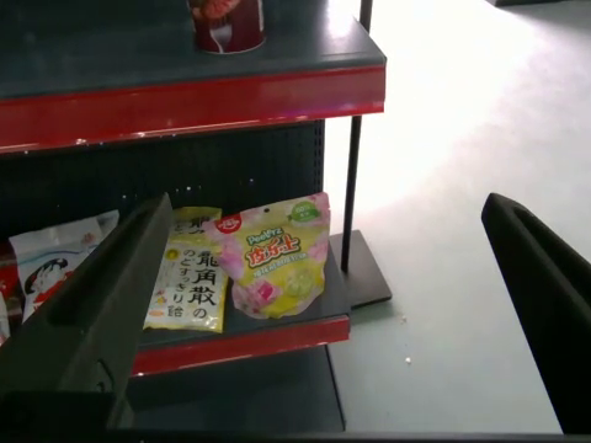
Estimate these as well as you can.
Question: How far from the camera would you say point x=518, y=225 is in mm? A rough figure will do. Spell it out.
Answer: one hundred seven millimetres

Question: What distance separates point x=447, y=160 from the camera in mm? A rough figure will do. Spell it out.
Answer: one thousand six hundred fifty-seven millimetres

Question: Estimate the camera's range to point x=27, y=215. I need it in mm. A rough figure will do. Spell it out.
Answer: seven hundred sixty-seven millimetres

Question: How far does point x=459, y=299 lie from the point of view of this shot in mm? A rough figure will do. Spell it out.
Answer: one thousand two hundred nine millimetres

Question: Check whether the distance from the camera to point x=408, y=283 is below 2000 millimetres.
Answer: yes

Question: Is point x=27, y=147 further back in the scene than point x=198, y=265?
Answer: no

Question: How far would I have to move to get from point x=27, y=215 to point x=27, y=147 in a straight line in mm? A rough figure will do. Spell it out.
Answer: five hundred forty-three millimetres

